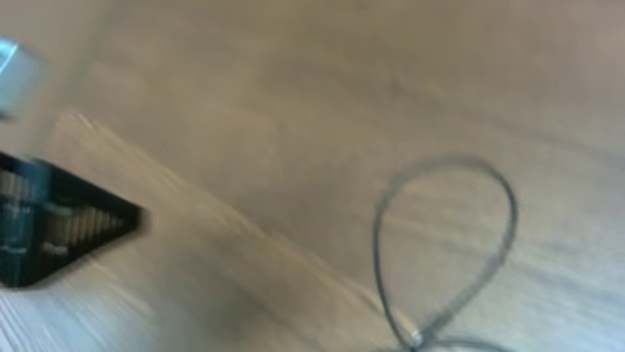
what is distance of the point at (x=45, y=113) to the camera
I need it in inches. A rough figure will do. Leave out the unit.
37
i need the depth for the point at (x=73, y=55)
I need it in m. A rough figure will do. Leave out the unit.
0.94
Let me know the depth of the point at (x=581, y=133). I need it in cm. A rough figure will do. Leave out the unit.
49
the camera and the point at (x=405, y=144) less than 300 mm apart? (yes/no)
no
